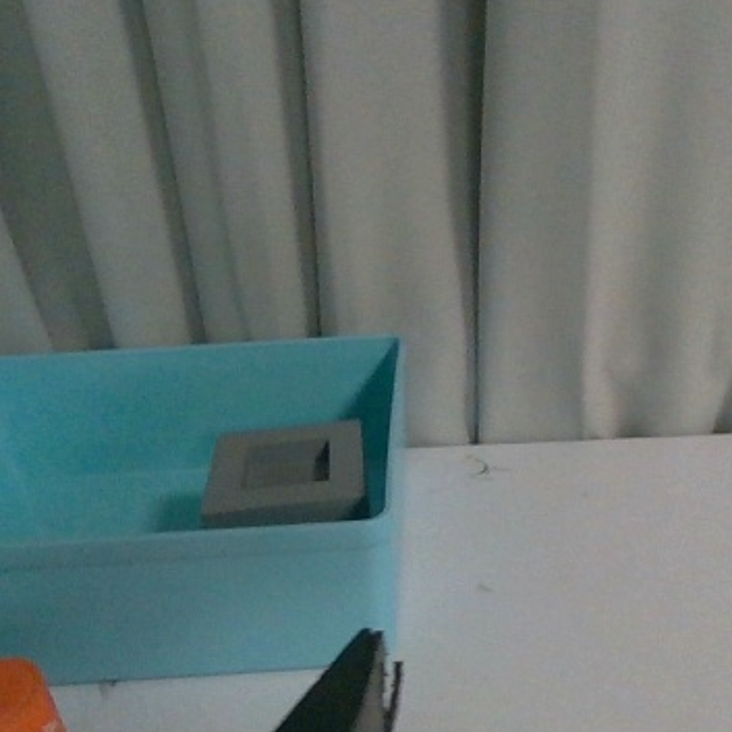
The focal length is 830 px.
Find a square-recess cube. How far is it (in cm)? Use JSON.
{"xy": [270, 475], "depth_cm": 48.6}
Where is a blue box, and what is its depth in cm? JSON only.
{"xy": [17, 517], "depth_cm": 59.5}
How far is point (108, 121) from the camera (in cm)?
51.1
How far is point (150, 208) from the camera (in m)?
0.549
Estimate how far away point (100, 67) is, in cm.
49.6
